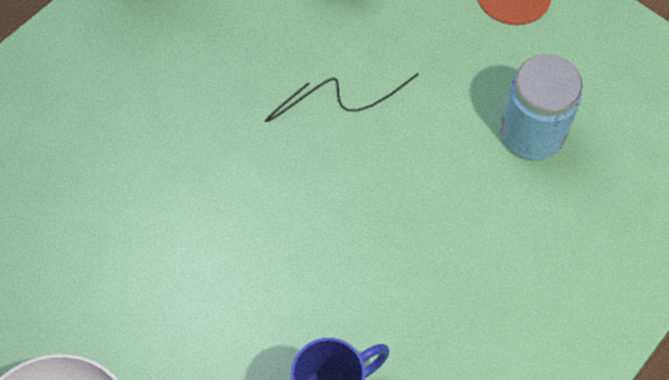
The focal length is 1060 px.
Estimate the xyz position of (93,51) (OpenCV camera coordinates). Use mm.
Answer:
(-296, -170, 1325)

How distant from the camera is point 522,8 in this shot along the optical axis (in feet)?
4.425

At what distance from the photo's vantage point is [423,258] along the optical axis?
1203 mm

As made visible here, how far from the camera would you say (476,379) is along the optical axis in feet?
3.744

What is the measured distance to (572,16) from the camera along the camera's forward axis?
1.348 metres

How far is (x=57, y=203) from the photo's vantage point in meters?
1.235

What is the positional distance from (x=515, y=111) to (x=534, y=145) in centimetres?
5.5

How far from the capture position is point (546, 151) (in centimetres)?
123.4

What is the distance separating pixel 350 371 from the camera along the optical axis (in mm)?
1119

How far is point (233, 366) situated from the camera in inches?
45.24

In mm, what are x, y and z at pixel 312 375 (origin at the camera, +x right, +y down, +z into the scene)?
(-23, 198, 1140)

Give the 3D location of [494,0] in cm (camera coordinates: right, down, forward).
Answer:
(20.5, -24.3, 135.4)

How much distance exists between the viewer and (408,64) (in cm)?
131.7
